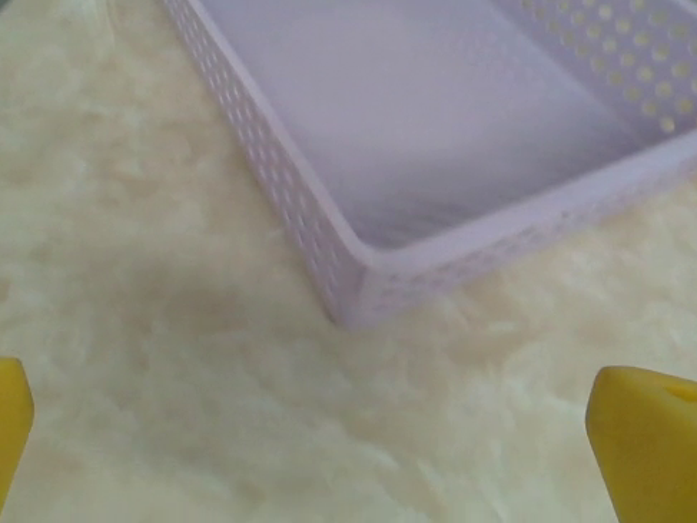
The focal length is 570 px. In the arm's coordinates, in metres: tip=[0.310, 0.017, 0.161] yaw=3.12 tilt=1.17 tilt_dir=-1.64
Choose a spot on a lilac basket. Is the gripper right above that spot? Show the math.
Lilac basket: pixel (450, 80)
Where the gripper would land: below the image
Offset right in the image ≈ 0.108 m
Offset up in the image ≈ 0.262 m
Image right, in the arm's axes = (cos(yaw), sin(yaw)) = (cos(3.12), sin(3.12)) = (-1.000, 0.022)
Image up, in the arm's axes = (-sin(yaw), cos(yaw)) = (-0.022, -1.000)
Move = offset right × image right + offset up × image up = 0.108 × (-1.000, 0.022) + 0.262 × (-0.022, -1.000) = (-0.114, -0.260) m
Goal = tip + move = (0.310, 0.017) + (-0.114, -0.260) = (0.196, -0.243) m
Length of the move = √((-0.114)² + (-0.260)²) = 0.284 m
Lined up (within 0.02 m)? 0.284 ≥ 0.02, so no
